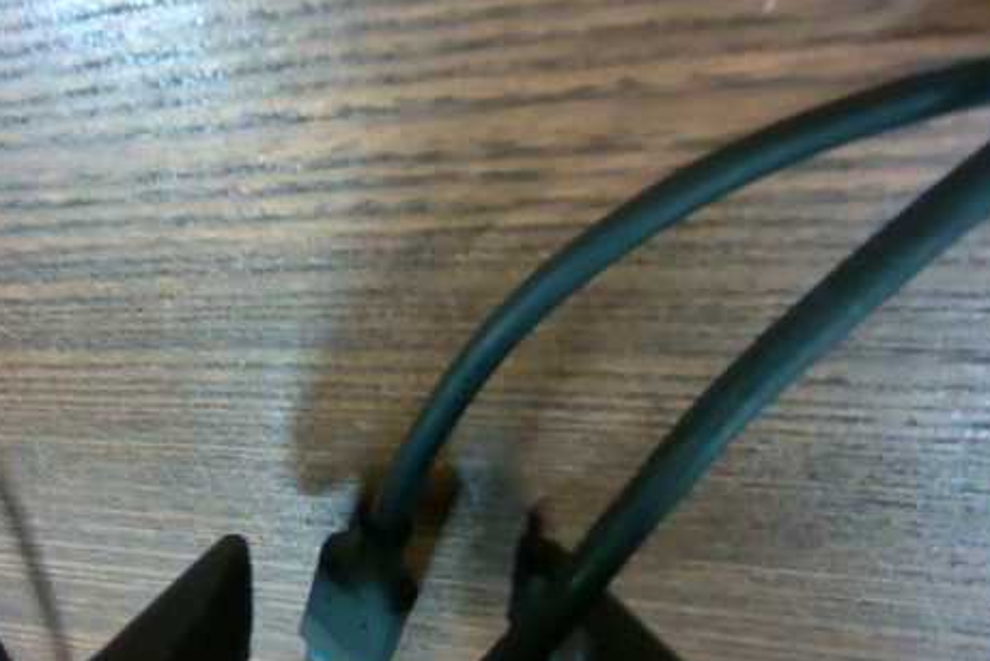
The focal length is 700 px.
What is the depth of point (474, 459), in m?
0.094
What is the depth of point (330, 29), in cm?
7.3
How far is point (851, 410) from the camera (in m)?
0.078
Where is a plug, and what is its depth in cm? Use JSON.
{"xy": [364, 591], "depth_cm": 9.6}
